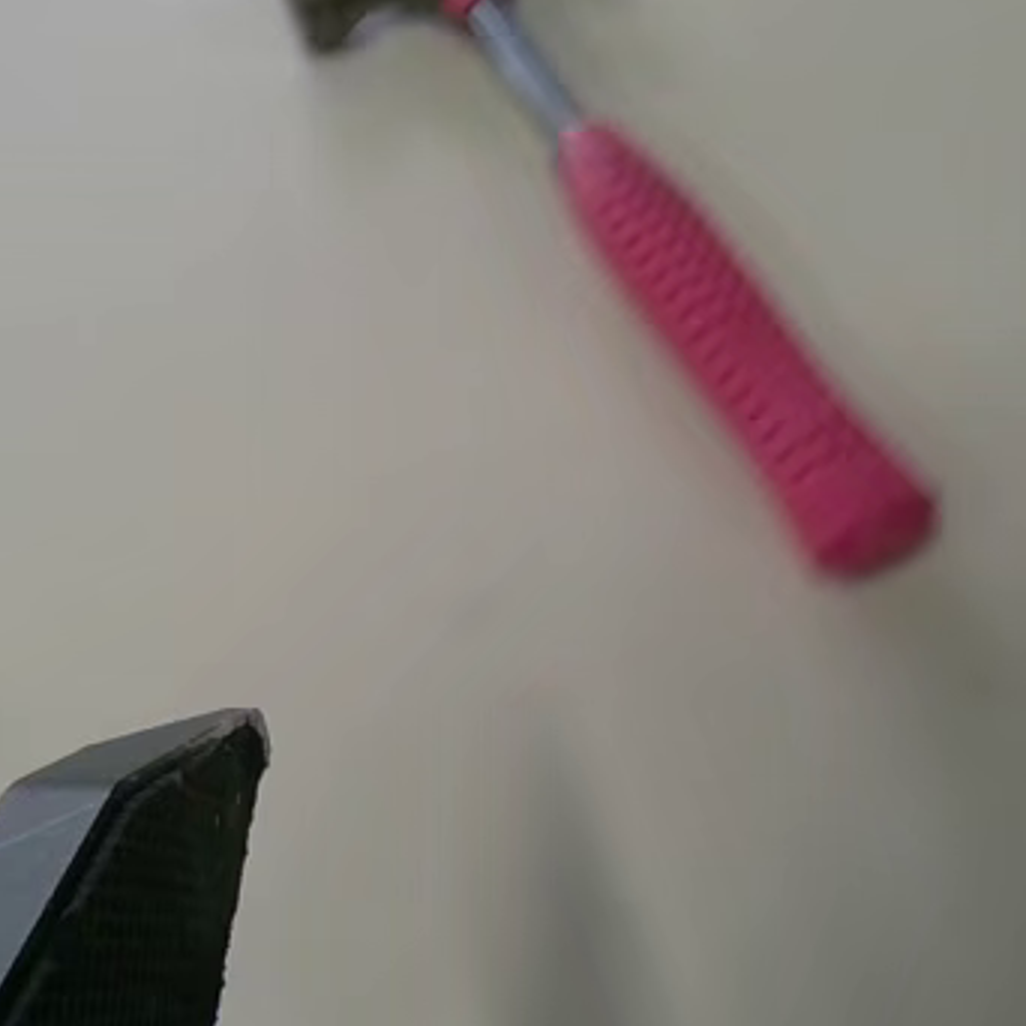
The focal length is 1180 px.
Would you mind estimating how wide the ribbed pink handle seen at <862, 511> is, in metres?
0.017 metres
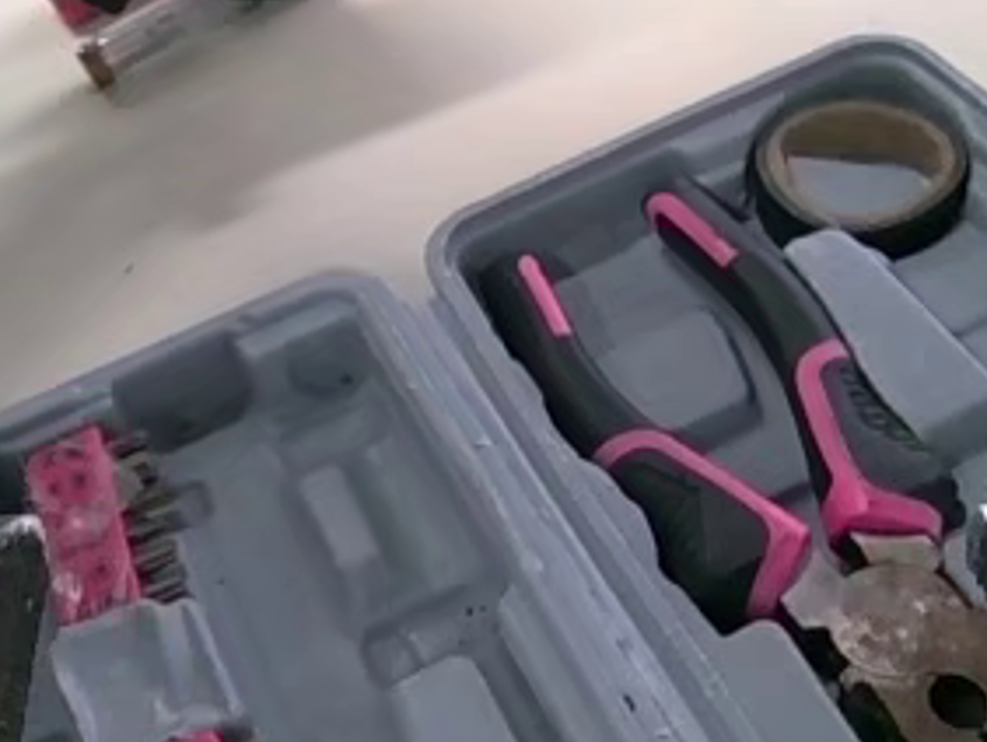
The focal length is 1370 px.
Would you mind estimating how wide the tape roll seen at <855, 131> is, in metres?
0.042 metres
